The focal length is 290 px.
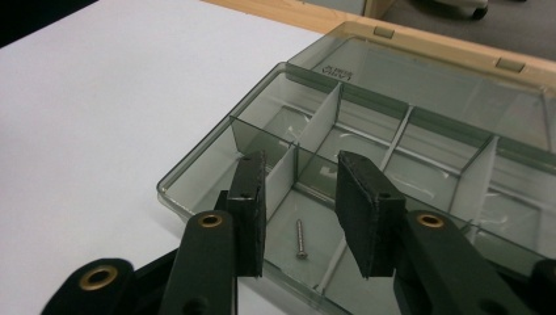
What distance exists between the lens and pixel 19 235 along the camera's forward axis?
182 mm

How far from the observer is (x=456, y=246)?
6.2 cm

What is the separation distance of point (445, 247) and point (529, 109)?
9.47 inches

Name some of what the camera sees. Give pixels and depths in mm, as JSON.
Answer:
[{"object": "small silver screw", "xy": [300, 238], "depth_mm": 169}]

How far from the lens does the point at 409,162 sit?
20.0cm

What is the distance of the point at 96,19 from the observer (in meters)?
0.356

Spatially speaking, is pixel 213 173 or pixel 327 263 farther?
pixel 213 173

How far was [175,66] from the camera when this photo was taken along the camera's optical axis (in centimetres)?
28.6

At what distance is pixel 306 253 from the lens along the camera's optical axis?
6.41 inches

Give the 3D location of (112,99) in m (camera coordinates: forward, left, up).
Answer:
(0.260, 0.152, 0.053)

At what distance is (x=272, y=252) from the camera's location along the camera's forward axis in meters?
0.167

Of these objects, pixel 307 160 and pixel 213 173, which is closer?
pixel 307 160

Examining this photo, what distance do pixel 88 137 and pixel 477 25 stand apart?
65.93 inches

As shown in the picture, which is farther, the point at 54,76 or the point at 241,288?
the point at 54,76

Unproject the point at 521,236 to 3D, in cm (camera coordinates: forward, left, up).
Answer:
(16.5, -14.2, -4.7)

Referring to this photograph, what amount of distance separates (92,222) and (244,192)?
160 mm

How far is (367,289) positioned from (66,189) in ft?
0.692

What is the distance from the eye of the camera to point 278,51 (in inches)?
11.47
